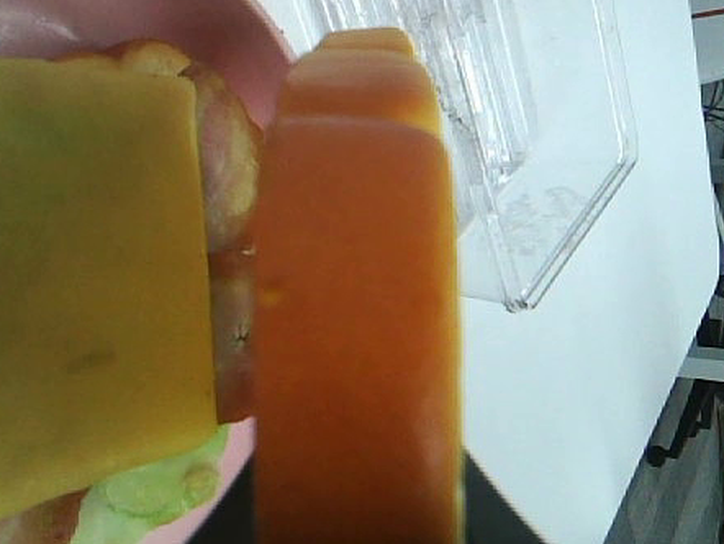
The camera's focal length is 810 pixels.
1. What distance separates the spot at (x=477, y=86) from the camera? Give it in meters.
Approx. 0.363 meters.
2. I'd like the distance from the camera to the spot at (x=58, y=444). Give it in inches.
Approx. 6.4 inches.
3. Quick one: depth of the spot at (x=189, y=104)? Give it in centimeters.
Approx. 18.8 centimeters.
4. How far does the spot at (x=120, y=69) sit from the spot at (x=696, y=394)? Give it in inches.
Approx. 111.8 inches.
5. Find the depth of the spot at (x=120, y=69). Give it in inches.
Approx. 7.3 inches.
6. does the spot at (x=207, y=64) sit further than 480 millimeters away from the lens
No.
